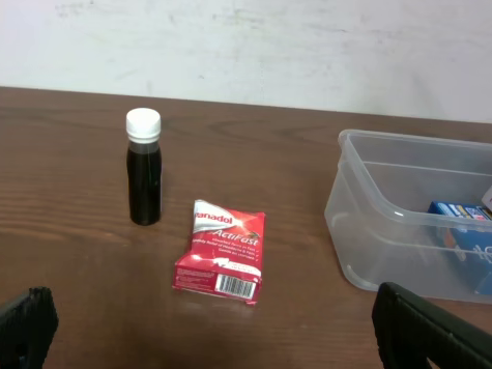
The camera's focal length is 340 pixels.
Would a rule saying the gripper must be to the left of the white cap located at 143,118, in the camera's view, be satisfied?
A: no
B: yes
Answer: A
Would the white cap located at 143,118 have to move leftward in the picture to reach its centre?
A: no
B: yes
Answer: A
